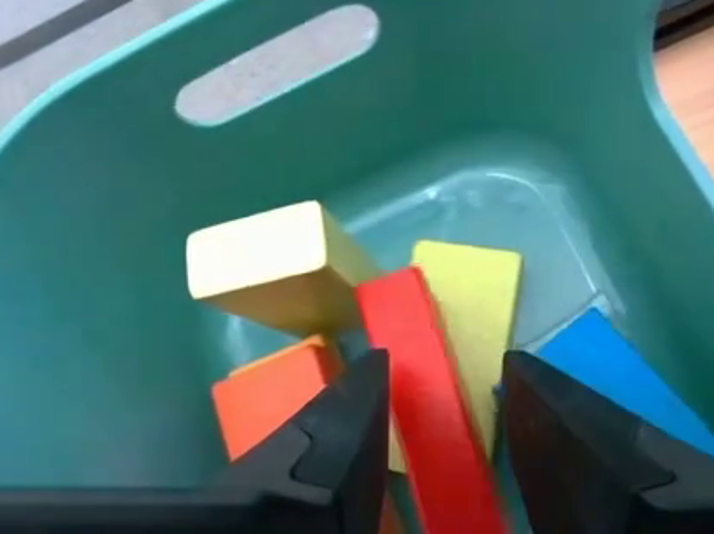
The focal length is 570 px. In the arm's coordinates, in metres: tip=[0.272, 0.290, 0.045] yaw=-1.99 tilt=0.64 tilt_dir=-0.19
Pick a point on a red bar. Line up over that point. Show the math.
Red bar: pixel (431, 400)
Spot straight below the gripper: (445, 384)
Offset right in the image ≈ -0.003 m
Offset up in the image ≈ -0.003 m
Image right, in the arm's axes = (cos(yaw), sin(yaw)) = (cos(-1.99), sin(-1.99)) = (-0.407, -0.913)
Image up, in the arm's axes = (-sin(yaw), cos(yaw)) = (0.913, -0.407)
Move = offset right × image right + offset up × image up = -0.003 × (-0.407, -0.913) + (-0.003) × (0.913, -0.407) = (-0.002, 0.004) m
Target = tip + move = (0.272, 0.290) + (-0.002, 0.004) = (0.270, 0.294) m
Distance to move = √((-0.002)² + 0.004²) = 0.004 m
Already lined up (within 0.02 m)? 0.004 < 0.02, so yes
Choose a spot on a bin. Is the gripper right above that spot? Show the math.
Bin: pixel (39, 280)
Spot straight below the gripper: (445, 384)
Offset right in the image ≈ -0.084 m
Offset up in the image ≈ 0.021 m
Image right, in the arm's axes = (cos(yaw), sin(yaw)) = (cos(-1.99), sin(-1.99)) = (-0.407, -0.913)
Image up, in the arm's axes = (-sin(yaw), cos(yaw)) = (0.913, -0.407)
Move = offset right × image right + offset up × image up = -0.084 × (-0.407, -0.913) + 0.021 × (0.913, -0.407) = (0.053, 0.068) m
Target = tip + move = (0.272, 0.290) + (0.053, 0.068) = (0.325, 0.358) m
Distance to move = √(0.053² + 0.068²) = 0.086 m
Lined up (within 0.02 m)? 0.086 ≥ 0.02, so no
